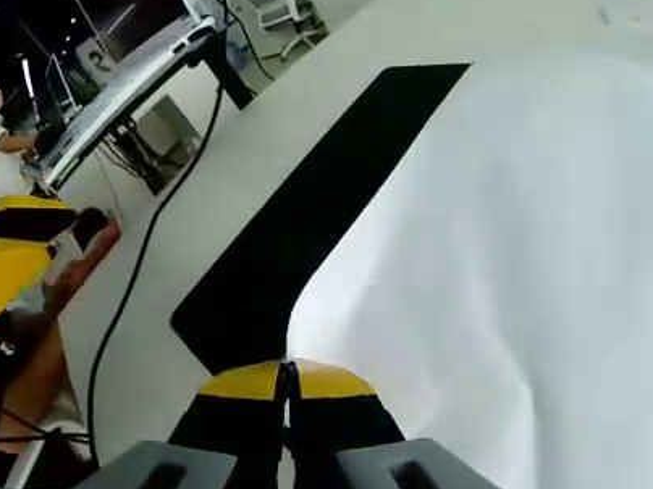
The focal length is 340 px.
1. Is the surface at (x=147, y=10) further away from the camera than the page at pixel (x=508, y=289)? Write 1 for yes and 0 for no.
1
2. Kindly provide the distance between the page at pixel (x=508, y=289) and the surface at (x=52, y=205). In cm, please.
19.7 cm.
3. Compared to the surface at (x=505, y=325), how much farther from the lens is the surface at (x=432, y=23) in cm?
24.0 cm.
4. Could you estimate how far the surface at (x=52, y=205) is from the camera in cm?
10.6 cm.
